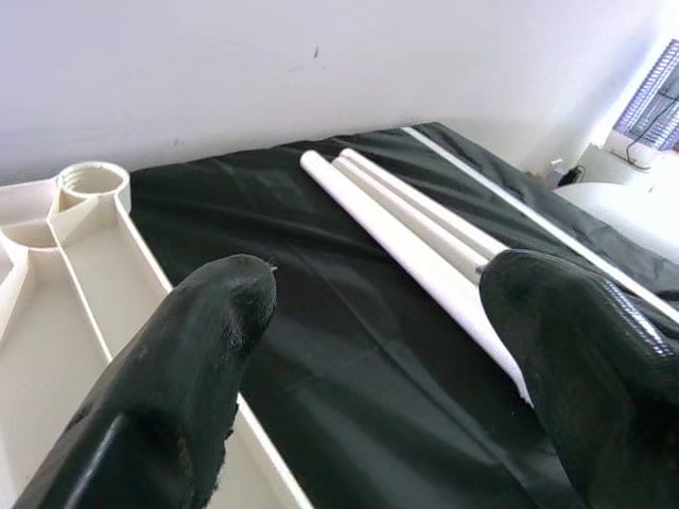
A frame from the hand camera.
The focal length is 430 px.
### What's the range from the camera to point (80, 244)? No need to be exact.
40 centimetres from the camera.

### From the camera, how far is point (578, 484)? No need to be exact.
I'd say 7 centimetres.

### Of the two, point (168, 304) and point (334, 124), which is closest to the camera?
Point (168, 304) is closest.

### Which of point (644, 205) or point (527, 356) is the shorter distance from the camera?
Point (527, 356) is the nearer one.

